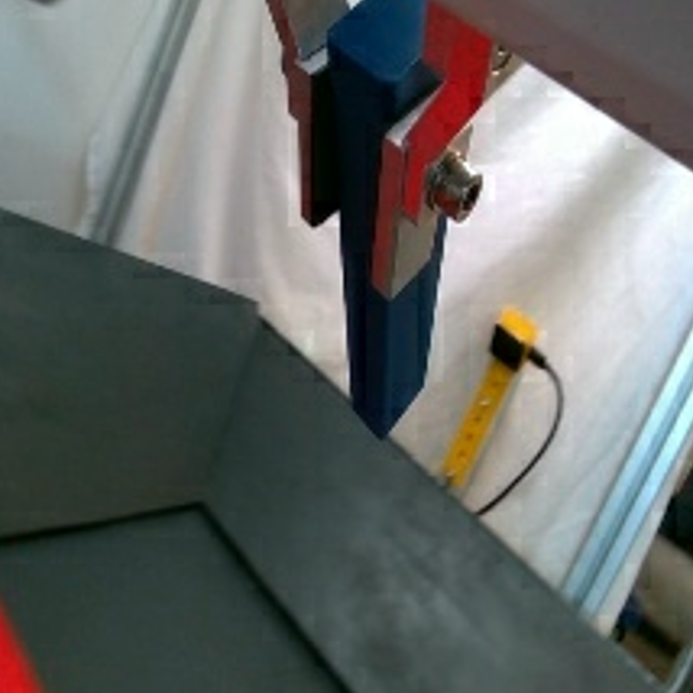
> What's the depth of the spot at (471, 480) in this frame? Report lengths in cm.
67 cm.
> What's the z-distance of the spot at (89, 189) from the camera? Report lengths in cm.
Close to 99 cm.
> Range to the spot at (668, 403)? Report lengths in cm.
Approximately 57 cm.
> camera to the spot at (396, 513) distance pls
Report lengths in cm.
I'd say 58 cm.
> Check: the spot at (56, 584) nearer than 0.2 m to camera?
No.
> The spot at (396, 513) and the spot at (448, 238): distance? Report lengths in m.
It's about 0.29 m.
